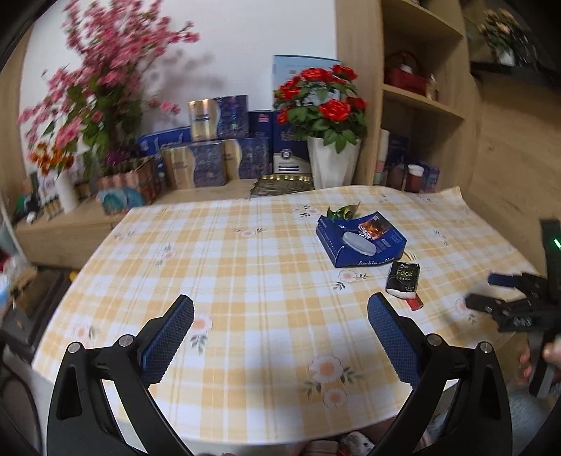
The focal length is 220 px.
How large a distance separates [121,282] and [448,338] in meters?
0.543

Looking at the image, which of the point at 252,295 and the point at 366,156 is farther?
the point at 366,156

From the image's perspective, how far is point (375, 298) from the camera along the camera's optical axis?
99 mm

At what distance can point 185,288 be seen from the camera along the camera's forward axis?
0.310 metres

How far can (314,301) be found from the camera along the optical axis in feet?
0.974

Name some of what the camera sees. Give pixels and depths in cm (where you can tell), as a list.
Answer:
- green wrapper [342,211]: 47.1 cm
- flattened blue coffee bag [361,242]: 35.7 cm
- checked tablecloth [245,266]: 35.9 cm
- black tissue pack [403,278]: 29.6 cm
- wooden bookcase [421,104]

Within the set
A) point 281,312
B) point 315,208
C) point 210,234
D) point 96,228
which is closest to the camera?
point 281,312

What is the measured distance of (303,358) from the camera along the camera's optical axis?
22.1 cm

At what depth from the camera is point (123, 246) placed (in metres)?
0.397

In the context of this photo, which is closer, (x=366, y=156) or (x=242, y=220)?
(x=242, y=220)

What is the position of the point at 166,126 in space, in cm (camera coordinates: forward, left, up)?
(79.9, 51.2, 48.6)

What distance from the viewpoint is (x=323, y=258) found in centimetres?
37.7

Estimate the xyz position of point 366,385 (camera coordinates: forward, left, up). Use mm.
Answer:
(184, -98, -171)

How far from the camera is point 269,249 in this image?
0.399 meters

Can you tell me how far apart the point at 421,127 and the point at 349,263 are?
88.8 centimetres

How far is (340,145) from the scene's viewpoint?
502mm

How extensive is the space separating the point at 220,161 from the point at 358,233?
1.776 feet

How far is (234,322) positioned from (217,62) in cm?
94.9
